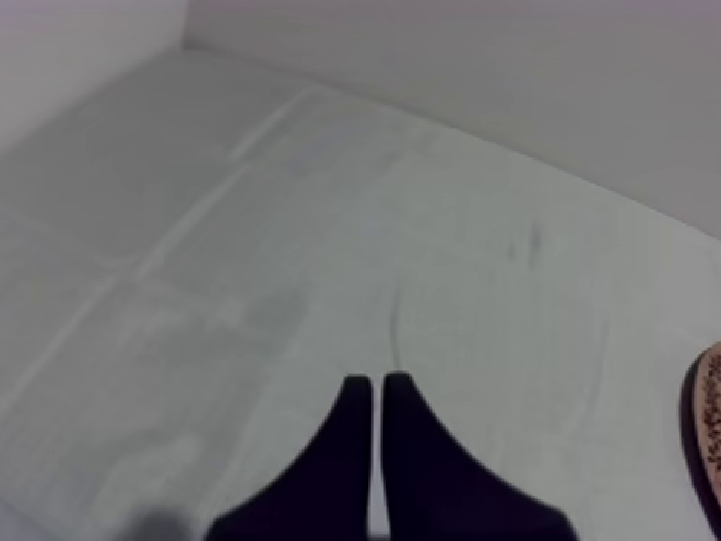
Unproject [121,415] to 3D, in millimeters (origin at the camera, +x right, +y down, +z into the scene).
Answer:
(-140, 84, 297)

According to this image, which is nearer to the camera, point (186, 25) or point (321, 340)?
point (321, 340)

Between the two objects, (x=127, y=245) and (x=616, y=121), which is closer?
(x=127, y=245)

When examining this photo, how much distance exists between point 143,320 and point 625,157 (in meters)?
0.573

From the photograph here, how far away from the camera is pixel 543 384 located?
387 millimetres

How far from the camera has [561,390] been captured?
38.6 cm

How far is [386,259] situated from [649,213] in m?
0.392

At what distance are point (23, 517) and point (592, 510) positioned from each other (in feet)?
1.107

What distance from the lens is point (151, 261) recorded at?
0.394 m

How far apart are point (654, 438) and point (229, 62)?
2.073 ft

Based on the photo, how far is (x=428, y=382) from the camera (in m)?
0.369

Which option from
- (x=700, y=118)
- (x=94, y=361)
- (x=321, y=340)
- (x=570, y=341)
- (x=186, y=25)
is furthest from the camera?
(x=186, y=25)

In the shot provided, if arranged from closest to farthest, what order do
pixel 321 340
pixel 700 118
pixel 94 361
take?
pixel 94 361, pixel 321 340, pixel 700 118

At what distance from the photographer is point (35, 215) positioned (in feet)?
1.323

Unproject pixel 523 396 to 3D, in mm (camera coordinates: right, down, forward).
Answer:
(114, 89, 374)

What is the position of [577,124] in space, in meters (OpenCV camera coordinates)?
(0.262, -0.178, 0.622)

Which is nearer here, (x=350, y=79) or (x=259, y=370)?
(x=259, y=370)

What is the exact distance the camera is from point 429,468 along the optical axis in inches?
3.17

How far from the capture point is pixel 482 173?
1.951 ft

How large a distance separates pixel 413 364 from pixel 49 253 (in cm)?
28.4

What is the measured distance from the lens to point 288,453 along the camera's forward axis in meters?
0.304

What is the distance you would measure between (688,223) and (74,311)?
2.285 ft

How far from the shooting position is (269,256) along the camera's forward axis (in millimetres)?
424
